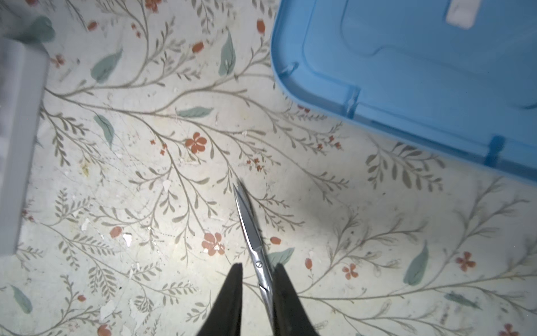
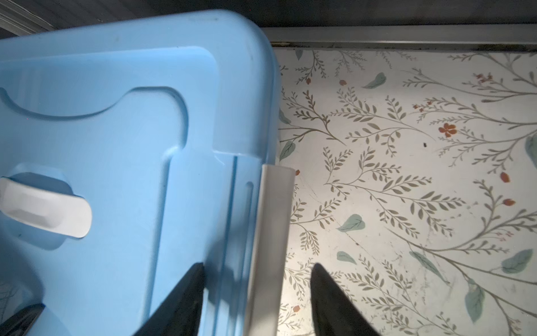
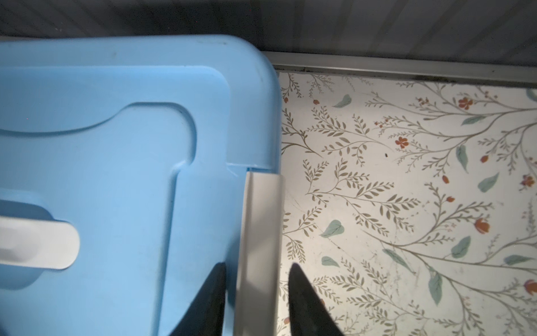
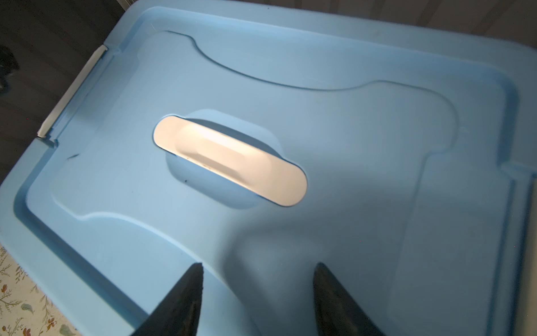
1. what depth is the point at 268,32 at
about 14.6 cm
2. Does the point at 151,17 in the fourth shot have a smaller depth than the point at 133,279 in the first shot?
no
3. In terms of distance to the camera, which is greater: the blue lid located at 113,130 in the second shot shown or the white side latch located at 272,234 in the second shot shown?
the blue lid
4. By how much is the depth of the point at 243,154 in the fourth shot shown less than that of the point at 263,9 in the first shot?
2.4 cm
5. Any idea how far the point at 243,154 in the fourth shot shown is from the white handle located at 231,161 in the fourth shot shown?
about 0.8 cm
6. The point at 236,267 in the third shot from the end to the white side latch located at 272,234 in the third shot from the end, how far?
about 2.2 cm
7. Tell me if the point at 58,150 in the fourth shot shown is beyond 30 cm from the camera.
no
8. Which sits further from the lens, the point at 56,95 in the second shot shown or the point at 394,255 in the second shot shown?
the point at 394,255 in the second shot shown
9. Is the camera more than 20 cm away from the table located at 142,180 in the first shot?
no
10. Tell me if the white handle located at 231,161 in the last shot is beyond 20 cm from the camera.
no
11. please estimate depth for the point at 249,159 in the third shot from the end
about 8.9 cm
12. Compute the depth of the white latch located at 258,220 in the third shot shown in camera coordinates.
about 9.3 cm
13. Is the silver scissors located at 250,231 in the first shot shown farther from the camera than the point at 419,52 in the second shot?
no
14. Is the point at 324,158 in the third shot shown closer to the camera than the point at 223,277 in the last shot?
no
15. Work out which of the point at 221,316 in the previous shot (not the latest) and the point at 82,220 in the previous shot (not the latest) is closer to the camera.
the point at 221,316 in the previous shot (not the latest)
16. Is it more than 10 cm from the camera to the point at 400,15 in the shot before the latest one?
yes
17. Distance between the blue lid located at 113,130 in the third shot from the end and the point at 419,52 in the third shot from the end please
about 31.5 cm
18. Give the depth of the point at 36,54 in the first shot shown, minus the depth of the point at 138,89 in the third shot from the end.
2.9 cm
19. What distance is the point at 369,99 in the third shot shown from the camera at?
about 27.6 cm
